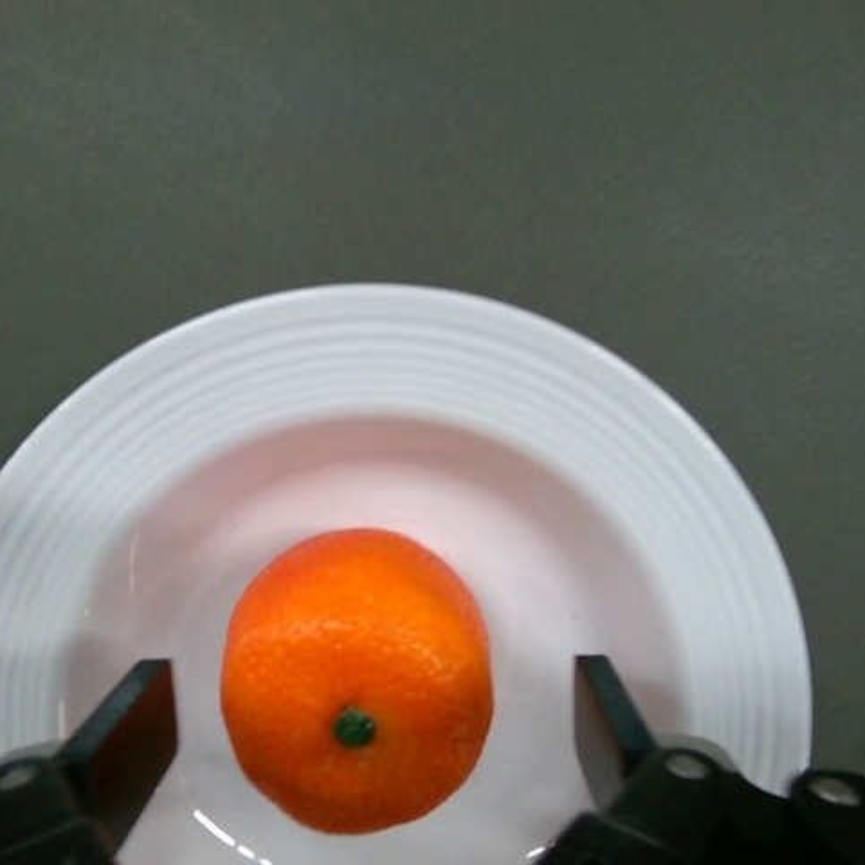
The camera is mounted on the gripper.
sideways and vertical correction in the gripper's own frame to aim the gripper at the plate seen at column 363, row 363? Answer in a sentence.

Go 0.4 cm left and 8.0 cm up.

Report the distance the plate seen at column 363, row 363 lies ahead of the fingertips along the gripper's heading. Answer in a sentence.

I'd say 1.6 cm.

